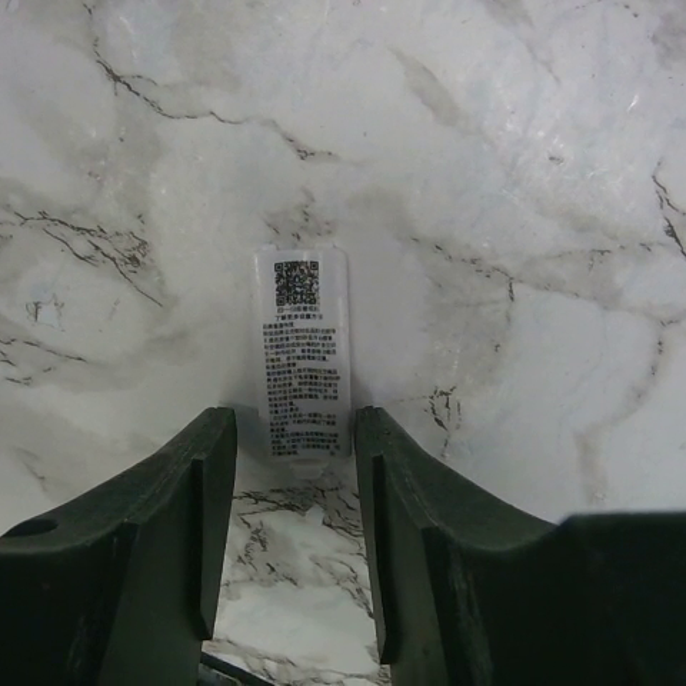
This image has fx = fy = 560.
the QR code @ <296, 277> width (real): 1.0 cm
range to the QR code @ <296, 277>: 13.6 cm
